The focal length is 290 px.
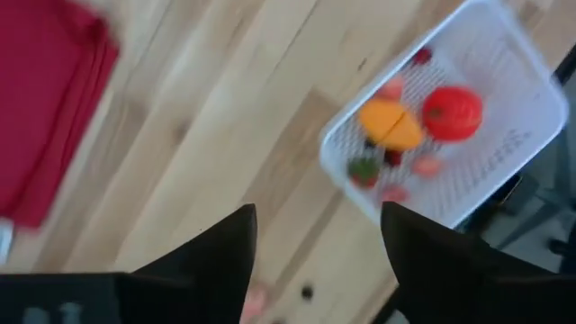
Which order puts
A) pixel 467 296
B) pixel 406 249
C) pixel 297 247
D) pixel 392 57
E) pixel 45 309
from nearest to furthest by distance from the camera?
pixel 45 309
pixel 467 296
pixel 406 249
pixel 392 57
pixel 297 247

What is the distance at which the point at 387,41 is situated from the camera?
1.029 feet

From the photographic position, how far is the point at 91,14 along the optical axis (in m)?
0.267

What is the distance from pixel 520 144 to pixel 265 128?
25.2cm

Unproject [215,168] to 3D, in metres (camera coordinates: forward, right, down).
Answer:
(0.325, -0.084, 0.004)

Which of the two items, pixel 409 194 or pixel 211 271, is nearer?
pixel 211 271

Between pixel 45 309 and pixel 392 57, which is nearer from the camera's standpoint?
pixel 45 309

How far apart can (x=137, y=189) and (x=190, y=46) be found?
165mm

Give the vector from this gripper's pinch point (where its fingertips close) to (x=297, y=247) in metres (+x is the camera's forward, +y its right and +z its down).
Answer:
(0.242, -0.002, 0.081)

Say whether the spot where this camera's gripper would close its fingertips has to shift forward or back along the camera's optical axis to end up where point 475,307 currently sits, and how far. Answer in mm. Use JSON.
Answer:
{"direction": "back", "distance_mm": 51}

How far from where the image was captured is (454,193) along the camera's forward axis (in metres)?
0.293

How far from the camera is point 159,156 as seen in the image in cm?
31.7

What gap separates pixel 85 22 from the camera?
0.265m

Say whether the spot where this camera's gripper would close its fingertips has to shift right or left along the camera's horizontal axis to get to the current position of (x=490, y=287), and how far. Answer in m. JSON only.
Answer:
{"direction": "right", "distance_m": 0.028}

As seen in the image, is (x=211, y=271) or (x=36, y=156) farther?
(x=36, y=156)

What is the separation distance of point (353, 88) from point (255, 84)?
107mm

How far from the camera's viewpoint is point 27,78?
28.1 centimetres

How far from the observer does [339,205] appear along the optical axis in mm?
346

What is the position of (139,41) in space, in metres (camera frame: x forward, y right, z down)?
(0.293, -0.153, -0.125)

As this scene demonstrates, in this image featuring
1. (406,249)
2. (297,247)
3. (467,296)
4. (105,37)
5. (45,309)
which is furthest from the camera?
(297,247)

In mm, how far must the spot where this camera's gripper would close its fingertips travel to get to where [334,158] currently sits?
228

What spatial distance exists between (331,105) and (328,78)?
1.15 inches

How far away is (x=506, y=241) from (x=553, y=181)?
27.5 centimetres

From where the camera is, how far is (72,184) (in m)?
0.315

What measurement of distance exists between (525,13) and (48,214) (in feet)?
1.874

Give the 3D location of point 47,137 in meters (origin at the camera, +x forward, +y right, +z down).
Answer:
(0.294, -0.248, -0.028)

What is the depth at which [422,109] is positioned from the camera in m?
0.309
